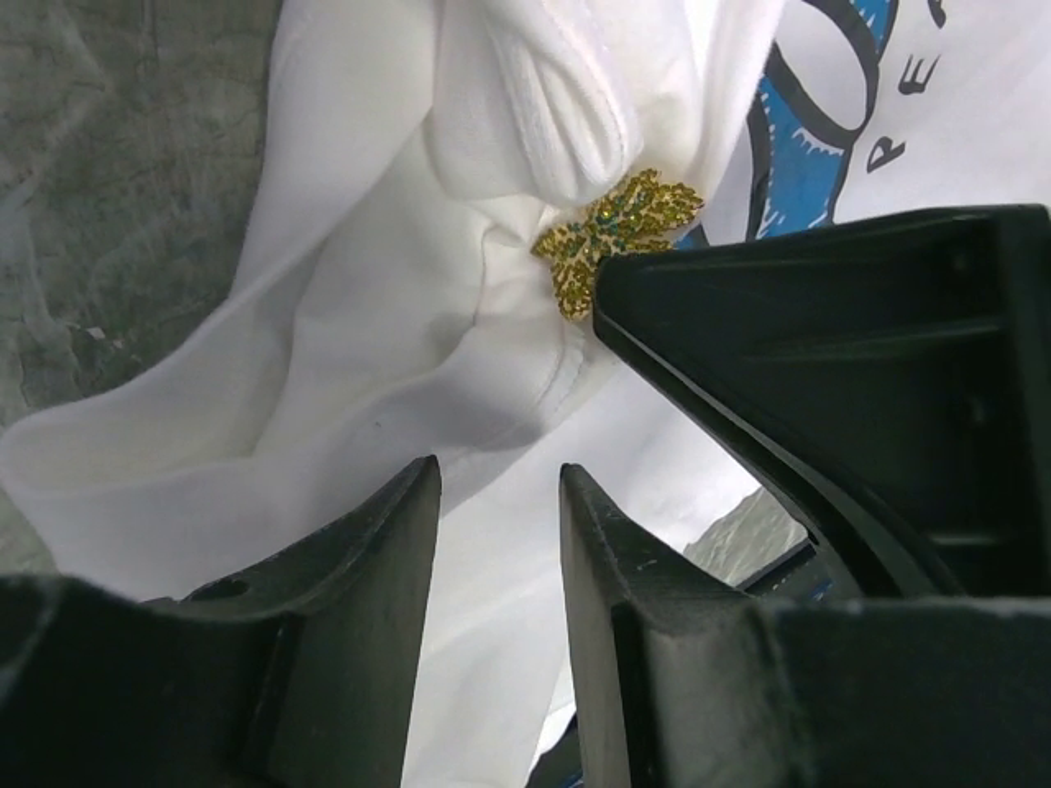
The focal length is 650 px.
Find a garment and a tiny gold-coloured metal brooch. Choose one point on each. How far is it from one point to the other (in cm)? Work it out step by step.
Garment: pixel (388, 332), depth ≈ 16.3 cm
Tiny gold-coloured metal brooch: pixel (633, 220), depth ≈ 15.7 cm
Gap across the image ≈ 6.6 cm
Depth gap = 16.3 − 15.7 = 0.6 cm
Distance = √(gap across the image² + depth gap²) = √(6.6² + 0.6²) = 6.6 cm
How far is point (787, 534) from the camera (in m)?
0.439
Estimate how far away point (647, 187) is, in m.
0.154
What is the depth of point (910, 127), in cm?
26.9
